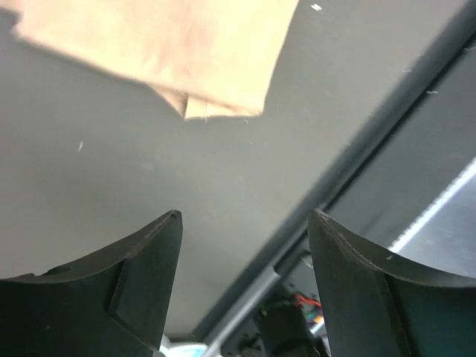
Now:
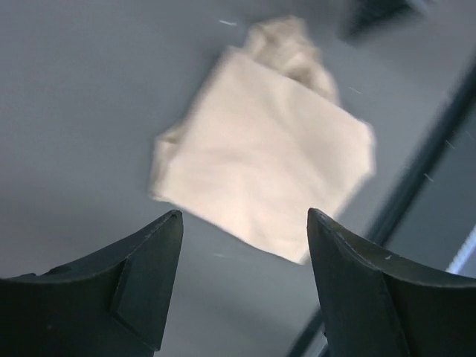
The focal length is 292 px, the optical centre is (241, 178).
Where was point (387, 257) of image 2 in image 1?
on the gripper
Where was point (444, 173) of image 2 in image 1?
[456, 93]
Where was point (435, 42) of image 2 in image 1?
out of view
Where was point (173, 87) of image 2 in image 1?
out of view
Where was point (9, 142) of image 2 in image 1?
out of view
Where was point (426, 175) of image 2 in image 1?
[433, 94]
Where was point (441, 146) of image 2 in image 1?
[462, 55]
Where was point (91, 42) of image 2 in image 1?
out of view
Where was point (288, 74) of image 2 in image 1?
out of view
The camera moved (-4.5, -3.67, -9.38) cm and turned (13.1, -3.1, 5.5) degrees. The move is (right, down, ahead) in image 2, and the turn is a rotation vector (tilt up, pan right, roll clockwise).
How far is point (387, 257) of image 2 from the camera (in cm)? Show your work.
In image 1: it moves with the camera, so can't triangulate
Depth: about 8.6 cm
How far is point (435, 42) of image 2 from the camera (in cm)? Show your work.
In image 1: out of view, so can't triangulate
Depth: about 37.9 cm
